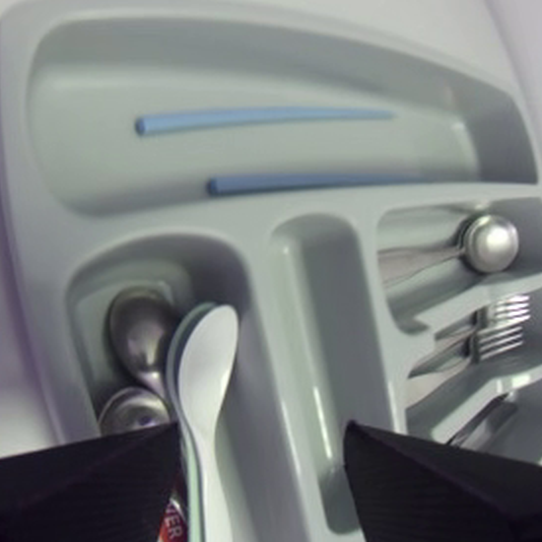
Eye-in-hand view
(1) Measure the width of the spoon at [138, 316] from the image. Answer in a sentence.
Solution: I'd say 21 millimetres.
(2) Where along the depth axis is the handle at [401, 261], counting from the camera? Tell me briefly.
Solution: Roughly 257 millimetres from the viewpoint.
(3) Length of the spoon at [138, 316]? Tell me briefly.
Solution: Approximately 30 millimetres.
